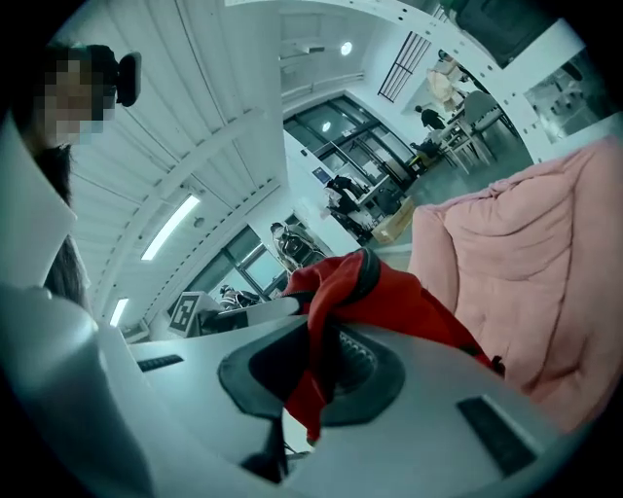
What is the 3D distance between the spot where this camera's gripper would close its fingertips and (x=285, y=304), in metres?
0.057

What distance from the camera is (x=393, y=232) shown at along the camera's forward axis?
1.911 m

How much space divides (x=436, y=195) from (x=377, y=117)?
13.527 ft

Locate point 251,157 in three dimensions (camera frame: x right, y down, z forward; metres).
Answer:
(-1.082, -1.481, 2.148)

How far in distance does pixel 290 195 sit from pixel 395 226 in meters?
2.310

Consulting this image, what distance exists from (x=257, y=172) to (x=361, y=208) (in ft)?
7.319

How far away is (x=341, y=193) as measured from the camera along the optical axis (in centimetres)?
305.1

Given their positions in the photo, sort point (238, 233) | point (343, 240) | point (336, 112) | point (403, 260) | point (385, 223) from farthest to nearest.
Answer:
point (336, 112) > point (238, 233) > point (343, 240) > point (385, 223) > point (403, 260)

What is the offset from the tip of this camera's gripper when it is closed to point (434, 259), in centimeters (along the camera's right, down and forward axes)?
(39.7, -0.7, 30.3)

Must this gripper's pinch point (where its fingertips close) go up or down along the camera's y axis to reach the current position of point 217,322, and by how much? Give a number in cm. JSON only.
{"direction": "down", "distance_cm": 3.9}

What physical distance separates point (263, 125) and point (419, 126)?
16.383 feet

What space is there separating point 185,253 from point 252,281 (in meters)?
1.677

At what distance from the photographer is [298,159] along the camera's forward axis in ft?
11.011

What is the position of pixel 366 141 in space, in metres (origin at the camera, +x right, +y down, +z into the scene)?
(1.611, -3.324, 4.025)

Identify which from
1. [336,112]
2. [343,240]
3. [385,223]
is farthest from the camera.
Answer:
[336,112]

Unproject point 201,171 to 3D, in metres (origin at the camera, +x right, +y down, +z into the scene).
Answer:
(-1.579, -1.019, 1.617)

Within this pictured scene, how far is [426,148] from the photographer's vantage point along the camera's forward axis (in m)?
3.106

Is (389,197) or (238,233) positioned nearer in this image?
(389,197)

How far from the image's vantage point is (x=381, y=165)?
3.939 metres

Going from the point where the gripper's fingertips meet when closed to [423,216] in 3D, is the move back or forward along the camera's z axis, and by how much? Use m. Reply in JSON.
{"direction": "forward", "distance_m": 0.343}

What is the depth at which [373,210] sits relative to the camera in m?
2.677

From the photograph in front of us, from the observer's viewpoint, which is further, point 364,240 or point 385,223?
point 364,240

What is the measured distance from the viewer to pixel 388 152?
13.199 feet

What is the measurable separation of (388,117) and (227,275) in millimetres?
6849

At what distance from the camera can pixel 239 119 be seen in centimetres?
138.0

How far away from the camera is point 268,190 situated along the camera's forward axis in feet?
10.350
